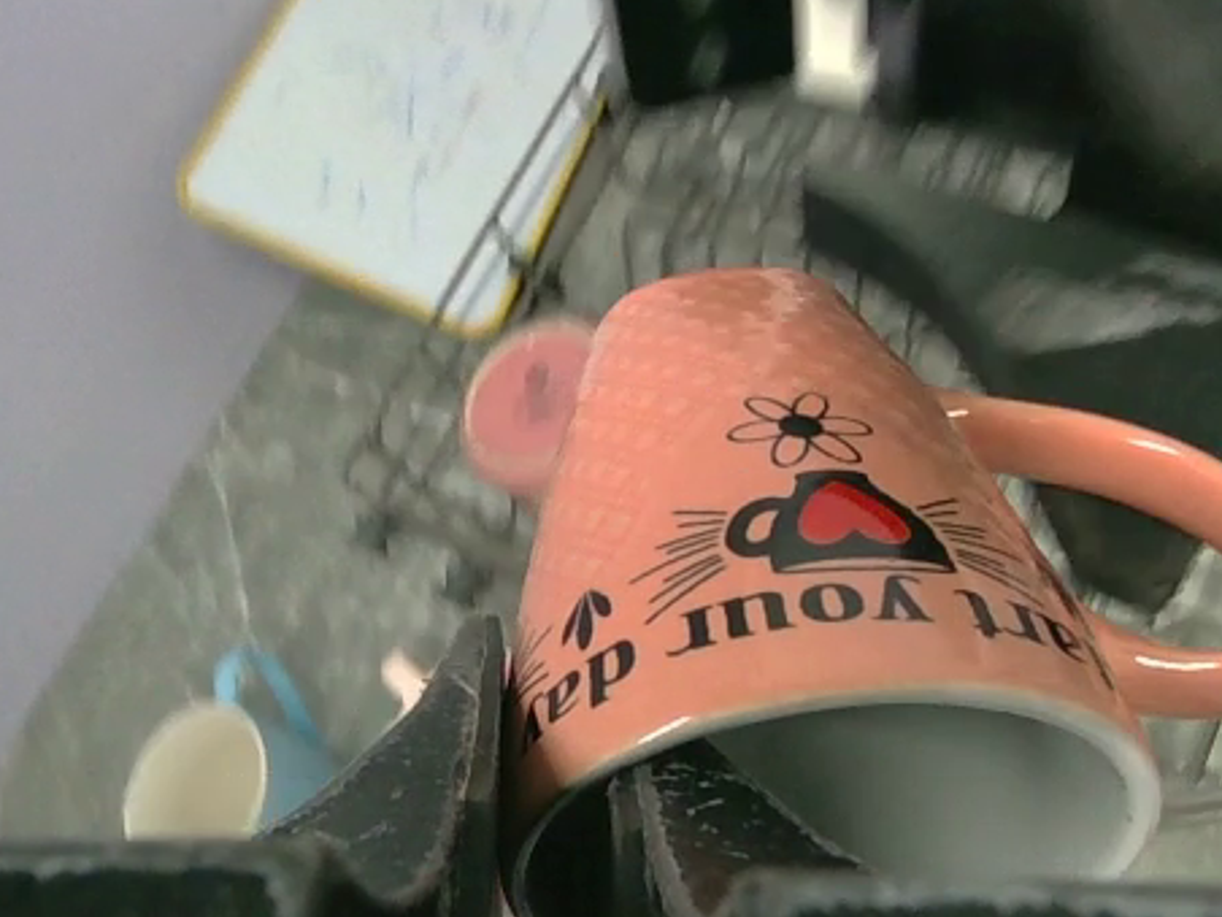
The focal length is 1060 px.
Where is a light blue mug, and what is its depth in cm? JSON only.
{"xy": [217, 772], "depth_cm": 52.7}
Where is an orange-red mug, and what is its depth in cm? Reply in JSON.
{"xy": [782, 569], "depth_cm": 10.3}
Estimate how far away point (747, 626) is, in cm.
9.9
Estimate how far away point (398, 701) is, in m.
0.588
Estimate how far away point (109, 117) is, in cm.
62.6
